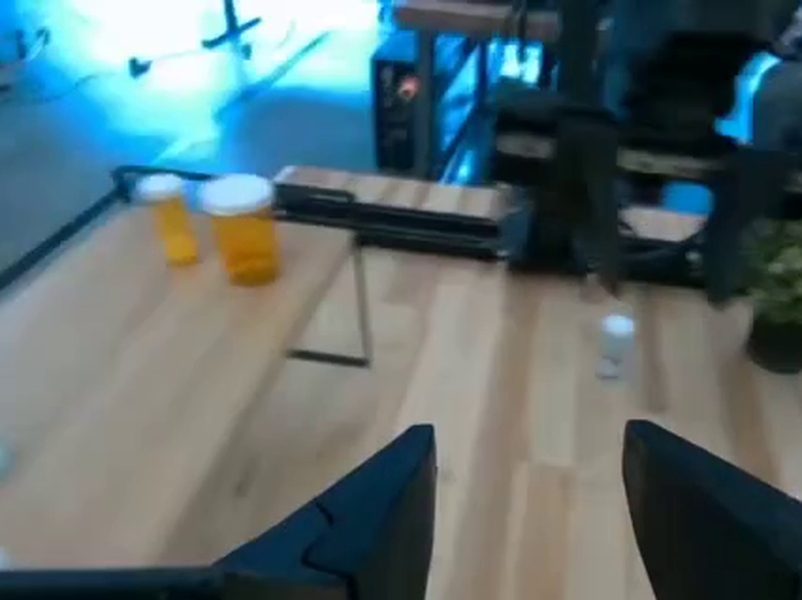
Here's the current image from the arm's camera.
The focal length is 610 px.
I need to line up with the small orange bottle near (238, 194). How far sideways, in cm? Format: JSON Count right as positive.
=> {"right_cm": -16.7}
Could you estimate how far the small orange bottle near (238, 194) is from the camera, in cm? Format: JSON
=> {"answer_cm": 40.1}
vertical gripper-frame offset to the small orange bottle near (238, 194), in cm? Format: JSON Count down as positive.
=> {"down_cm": -1.1}
